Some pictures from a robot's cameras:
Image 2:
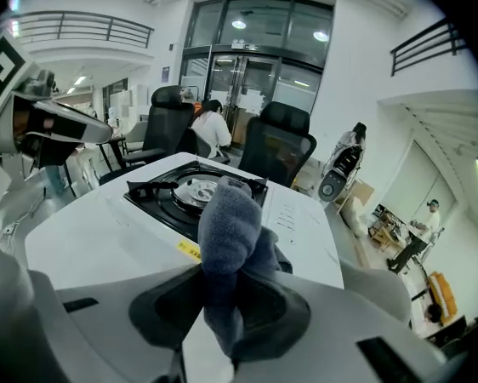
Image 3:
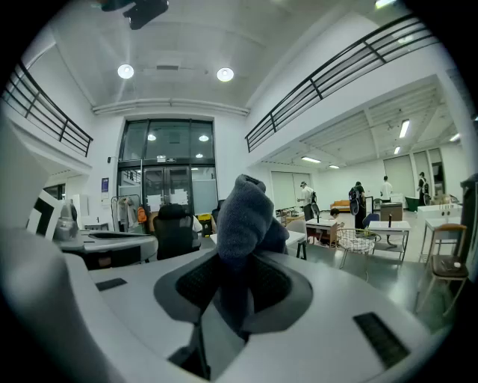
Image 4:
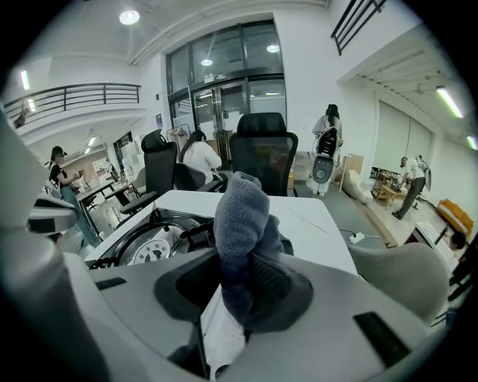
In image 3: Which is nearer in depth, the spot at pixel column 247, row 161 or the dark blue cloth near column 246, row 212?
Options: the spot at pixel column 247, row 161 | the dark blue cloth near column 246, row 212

the dark blue cloth near column 246, row 212

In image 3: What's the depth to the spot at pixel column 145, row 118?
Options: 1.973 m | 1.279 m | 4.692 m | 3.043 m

3.043 m

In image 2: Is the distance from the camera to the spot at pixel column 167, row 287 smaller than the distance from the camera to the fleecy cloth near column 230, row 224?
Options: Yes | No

Yes

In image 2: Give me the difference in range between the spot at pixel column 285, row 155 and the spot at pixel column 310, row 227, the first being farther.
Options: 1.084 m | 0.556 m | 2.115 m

0.556 m

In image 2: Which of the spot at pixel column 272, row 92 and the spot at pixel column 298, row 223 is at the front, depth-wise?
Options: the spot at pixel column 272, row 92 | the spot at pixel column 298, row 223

the spot at pixel column 298, row 223

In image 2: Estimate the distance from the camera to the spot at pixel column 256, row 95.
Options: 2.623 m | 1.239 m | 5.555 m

2.623 m

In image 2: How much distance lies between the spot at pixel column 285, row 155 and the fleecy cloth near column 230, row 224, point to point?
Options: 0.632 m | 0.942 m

0.942 m

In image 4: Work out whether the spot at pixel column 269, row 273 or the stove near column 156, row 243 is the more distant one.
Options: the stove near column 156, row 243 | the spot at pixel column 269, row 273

the stove near column 156, row 243

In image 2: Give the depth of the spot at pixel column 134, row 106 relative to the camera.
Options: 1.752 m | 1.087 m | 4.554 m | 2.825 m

2.825 m

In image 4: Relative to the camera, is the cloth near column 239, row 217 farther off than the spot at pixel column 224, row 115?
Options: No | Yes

No

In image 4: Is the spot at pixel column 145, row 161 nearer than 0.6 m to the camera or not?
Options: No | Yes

No

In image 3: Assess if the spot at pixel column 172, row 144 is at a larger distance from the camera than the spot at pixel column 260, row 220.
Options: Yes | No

Yes

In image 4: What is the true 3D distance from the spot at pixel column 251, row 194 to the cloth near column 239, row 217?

0.021 m

